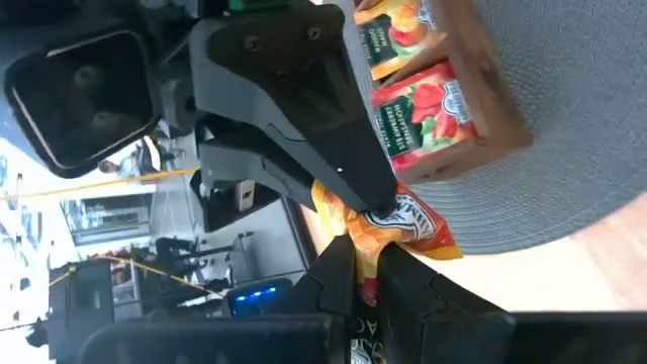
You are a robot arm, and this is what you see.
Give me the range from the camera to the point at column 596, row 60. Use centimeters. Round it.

Close to 19 centimeters.

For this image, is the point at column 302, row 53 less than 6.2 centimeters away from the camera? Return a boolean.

False

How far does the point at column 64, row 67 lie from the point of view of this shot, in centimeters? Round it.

About 11 centimeters.

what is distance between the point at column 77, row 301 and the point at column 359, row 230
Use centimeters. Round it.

Around 287 centimeters, point to point.

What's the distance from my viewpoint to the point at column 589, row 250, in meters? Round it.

Close to 0.20 meters.

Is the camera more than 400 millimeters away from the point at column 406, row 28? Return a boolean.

False

